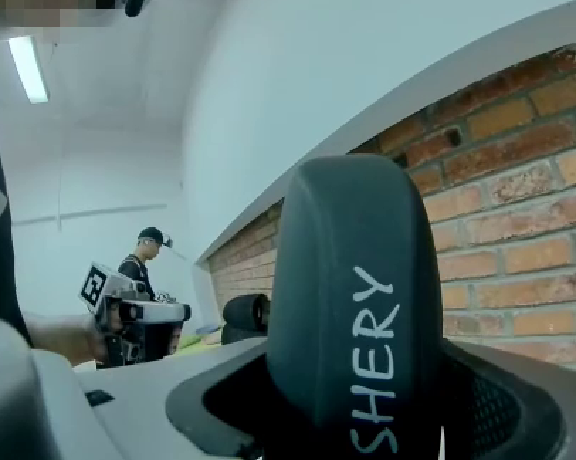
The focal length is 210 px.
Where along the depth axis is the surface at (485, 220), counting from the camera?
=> Around 25.2 cm.
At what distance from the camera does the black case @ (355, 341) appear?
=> Around 6.1 cm.
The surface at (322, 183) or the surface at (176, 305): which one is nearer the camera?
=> The surface at (322, 183).
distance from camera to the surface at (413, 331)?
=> Around 5.8 cm.
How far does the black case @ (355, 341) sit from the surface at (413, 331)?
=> Around 2.0 cm.
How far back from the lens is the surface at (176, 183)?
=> Around 261.7 cm.
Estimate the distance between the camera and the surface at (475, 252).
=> Around 27.0 cm.
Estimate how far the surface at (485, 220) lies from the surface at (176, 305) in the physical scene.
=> Around 50.6 cm.
